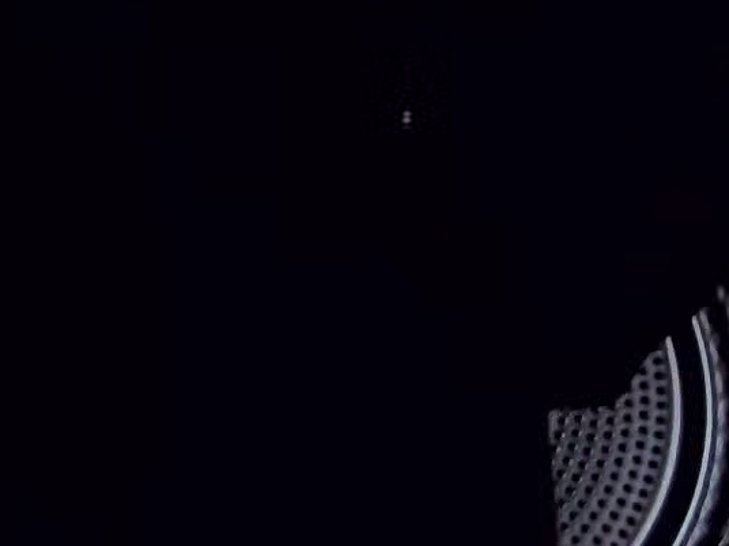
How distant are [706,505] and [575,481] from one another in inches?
4.08

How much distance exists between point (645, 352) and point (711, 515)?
0.42 metres

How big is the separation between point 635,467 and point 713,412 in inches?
3.34

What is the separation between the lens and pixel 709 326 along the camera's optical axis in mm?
373

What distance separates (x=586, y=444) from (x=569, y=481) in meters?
0.04

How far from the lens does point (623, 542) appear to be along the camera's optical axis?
1.170 ft

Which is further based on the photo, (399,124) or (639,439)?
(639,439)

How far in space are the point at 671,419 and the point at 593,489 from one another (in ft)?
0.32

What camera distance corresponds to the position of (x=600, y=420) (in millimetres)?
393

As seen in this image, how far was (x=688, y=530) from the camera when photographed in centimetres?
34.1

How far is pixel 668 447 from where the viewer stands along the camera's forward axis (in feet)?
1.19

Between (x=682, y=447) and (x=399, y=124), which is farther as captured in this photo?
(x=682, y=447)

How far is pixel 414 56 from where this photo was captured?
7.6 centimetres

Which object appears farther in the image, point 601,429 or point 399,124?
point 601,429

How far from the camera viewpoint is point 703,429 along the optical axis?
35.6cm

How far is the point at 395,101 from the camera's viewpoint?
0.254 feet

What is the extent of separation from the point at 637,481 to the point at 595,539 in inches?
2.73

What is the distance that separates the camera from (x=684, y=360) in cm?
37.8

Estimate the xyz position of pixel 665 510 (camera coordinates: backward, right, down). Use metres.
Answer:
(-0.350, 0.271, 0.213)

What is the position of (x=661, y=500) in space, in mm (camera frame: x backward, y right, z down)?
(-353, 269, 206)

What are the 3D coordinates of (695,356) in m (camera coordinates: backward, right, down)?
(-0.375, 0.313, 0.079)
